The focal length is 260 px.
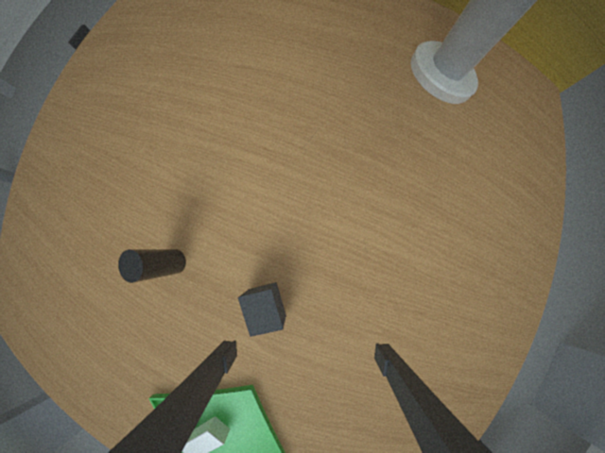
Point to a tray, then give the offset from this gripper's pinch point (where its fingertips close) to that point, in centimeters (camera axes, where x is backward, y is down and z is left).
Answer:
(240, 420), offset (-9.0, 14.4, 6.9)

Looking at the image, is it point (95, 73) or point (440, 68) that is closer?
point (440, 68)

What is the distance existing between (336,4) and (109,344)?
21.17 inches

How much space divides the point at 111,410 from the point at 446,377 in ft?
1.44

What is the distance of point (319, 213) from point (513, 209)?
242 mm

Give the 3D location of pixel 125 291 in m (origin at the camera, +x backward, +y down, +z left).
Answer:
(-0.231, 0.072, 0.197)

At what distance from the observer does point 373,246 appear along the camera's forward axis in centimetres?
23.4

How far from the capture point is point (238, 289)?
0.760 ft

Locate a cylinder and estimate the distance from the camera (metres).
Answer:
(150, 263), 0.170 metres

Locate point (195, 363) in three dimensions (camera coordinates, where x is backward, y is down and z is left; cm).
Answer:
(-22.5, 14.4, 11.3)

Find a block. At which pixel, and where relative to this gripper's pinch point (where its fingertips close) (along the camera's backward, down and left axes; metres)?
[263, 310], offset (-0.062, -0.003, 0.032)

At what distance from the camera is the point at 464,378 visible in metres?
0.22

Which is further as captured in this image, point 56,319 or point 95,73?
point 95,73

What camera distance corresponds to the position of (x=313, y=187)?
0.24 m

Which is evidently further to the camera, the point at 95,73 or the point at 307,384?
the point at 95,73

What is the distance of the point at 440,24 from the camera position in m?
0.26

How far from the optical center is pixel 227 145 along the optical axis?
24.2cm

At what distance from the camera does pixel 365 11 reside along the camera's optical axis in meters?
0.26

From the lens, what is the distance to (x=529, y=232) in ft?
0.77

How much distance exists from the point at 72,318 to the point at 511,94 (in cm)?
69.3
